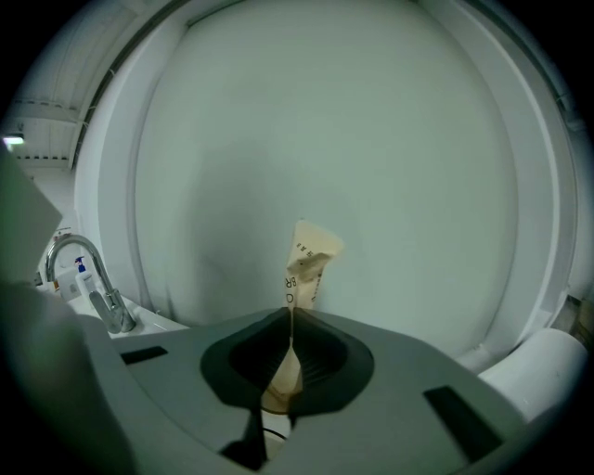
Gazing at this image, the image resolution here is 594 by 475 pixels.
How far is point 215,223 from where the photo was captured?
312mm

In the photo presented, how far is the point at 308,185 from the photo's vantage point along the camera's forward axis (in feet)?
0.878

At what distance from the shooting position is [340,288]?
291 millimetres

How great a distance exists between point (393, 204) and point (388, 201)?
1.2 centimetres

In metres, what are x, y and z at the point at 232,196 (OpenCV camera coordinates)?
(-0.141, -0.097, 0.295)

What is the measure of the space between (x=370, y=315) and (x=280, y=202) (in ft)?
1.102

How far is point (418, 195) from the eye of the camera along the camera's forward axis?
23.5 cm

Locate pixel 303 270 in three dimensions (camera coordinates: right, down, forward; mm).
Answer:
(6, 24, 107)

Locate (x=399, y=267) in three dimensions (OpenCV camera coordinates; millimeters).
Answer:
(230, 63, 264)

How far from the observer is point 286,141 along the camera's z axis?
259 mm

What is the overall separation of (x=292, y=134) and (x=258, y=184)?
0.128 m

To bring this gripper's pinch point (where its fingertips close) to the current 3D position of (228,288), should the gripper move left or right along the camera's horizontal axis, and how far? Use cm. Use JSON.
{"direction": "left", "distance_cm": 16.5}

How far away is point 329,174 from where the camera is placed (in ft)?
0.847

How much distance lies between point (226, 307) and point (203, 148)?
0.429m

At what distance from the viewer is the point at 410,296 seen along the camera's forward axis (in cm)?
26.9

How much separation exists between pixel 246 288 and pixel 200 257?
0.496 ft

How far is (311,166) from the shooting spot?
0.261m

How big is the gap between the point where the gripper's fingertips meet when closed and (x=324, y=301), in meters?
0.225

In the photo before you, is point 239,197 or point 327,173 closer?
point 327,173

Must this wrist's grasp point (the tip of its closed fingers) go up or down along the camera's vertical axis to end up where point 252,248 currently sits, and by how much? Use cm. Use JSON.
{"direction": "up", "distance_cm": 3.2}

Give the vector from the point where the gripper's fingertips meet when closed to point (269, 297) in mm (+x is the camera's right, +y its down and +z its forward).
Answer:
(-53, 87, 211)

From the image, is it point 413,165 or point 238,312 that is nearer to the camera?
point 413,165

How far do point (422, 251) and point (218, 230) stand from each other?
0.477m

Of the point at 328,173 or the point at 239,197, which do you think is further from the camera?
the point at 239,197

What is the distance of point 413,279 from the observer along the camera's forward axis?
26.2 centimetres
